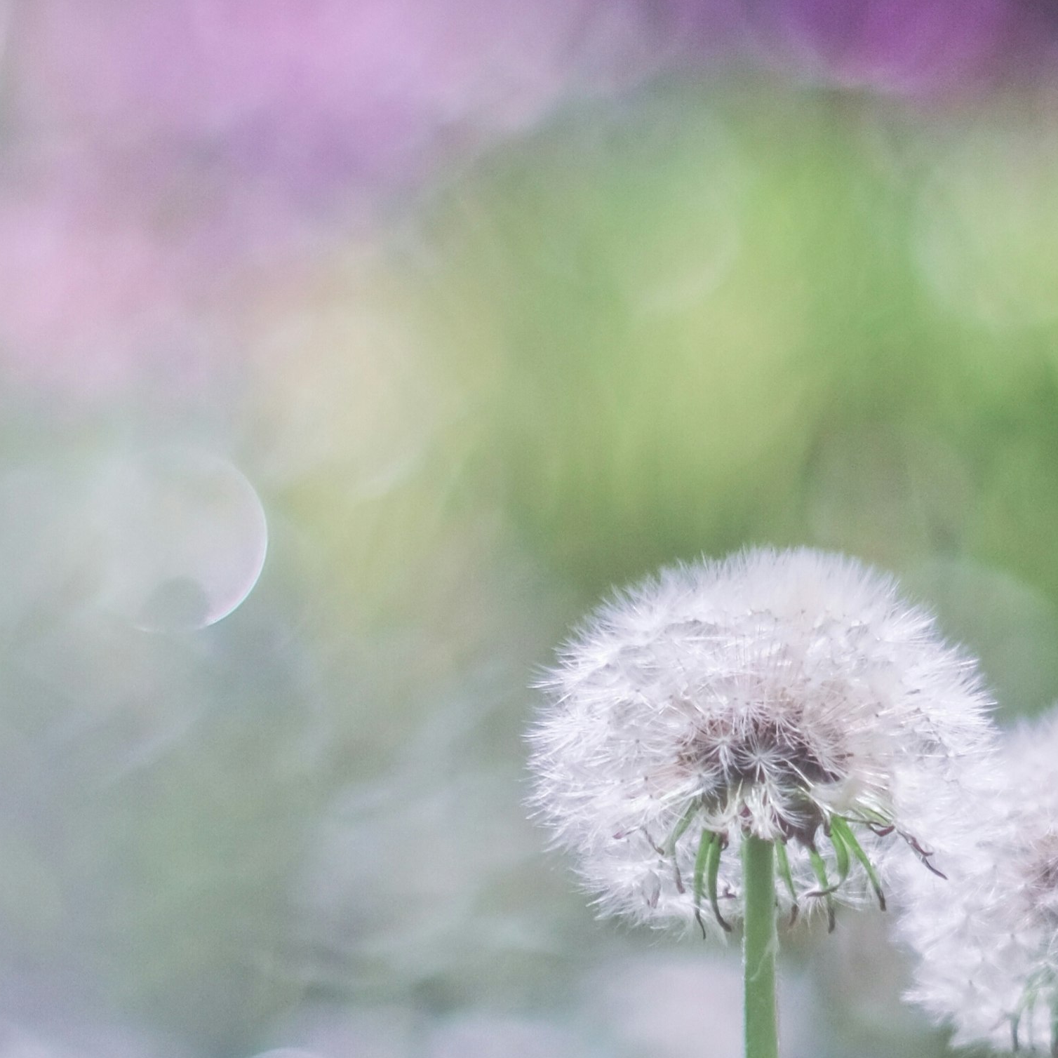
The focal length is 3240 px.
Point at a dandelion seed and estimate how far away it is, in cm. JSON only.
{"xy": [752, 734], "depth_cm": 30.9}
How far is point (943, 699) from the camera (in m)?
0.31
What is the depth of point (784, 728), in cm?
31.0
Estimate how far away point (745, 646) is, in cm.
31.3
